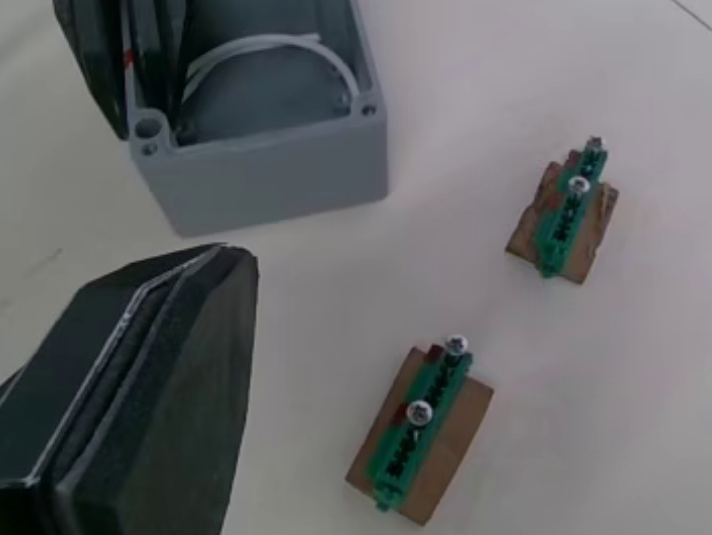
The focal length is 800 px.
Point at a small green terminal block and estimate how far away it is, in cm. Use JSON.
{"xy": [436, 386], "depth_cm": 21.1}
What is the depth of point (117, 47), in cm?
21.8
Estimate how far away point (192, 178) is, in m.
0.22
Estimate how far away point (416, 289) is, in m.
0.24
